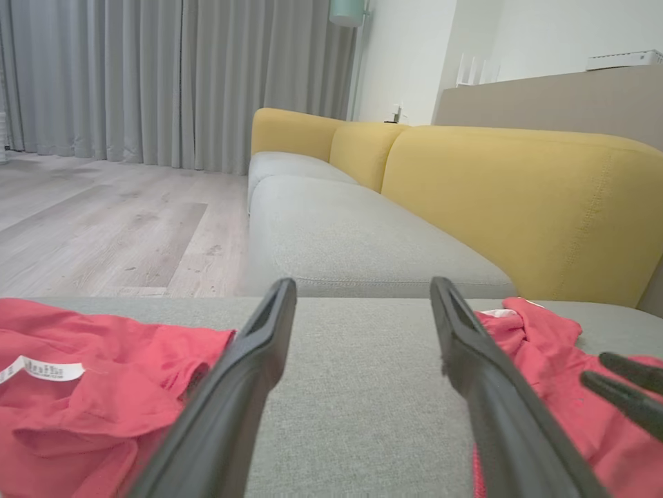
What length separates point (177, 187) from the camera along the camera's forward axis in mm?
2671

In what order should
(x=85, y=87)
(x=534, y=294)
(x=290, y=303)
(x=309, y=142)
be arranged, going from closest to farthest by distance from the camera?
(x=290, y=303), (x=534, y=294), (x=309, y=142), (x=85, y=87)

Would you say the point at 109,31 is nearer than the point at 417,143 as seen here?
No

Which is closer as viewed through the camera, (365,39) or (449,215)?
(449,215)

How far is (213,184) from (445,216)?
2.29 m

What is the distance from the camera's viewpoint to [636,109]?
0.82 meters

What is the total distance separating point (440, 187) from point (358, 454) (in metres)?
1.08

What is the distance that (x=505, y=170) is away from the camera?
2.833 feet

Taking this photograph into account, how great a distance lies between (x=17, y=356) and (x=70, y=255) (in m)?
1.35

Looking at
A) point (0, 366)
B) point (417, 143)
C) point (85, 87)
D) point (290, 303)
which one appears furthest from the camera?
point (85, 87)

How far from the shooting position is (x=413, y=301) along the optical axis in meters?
0.47

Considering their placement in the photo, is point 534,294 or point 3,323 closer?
point 3,323

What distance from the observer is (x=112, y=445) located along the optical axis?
175mm

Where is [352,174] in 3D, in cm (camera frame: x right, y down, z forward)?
(13.6, -46.5, 213.5)

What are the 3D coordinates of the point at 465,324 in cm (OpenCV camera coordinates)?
(3.4, 1.9, 8.2)

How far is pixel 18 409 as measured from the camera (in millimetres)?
179

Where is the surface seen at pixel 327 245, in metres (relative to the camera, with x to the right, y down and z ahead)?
(-0.007, -0.008, 0.710)

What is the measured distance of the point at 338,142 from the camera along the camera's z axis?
8.370 feet

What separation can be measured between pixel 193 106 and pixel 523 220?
3342mm

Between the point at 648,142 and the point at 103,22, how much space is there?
383.8 cm

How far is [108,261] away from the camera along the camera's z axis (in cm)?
132.4

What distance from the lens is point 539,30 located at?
1494 millimetres

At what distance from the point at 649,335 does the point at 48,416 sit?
0.69m
